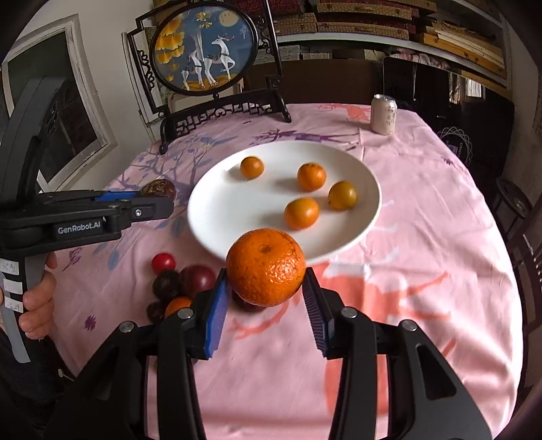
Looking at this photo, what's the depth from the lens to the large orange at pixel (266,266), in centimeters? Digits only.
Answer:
10.2
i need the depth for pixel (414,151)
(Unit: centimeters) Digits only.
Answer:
33.3
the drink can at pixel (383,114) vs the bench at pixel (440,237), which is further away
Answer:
drink can
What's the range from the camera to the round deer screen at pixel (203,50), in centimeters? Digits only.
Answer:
41.2
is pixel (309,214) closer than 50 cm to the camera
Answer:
yes
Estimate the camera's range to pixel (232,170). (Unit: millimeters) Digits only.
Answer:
345
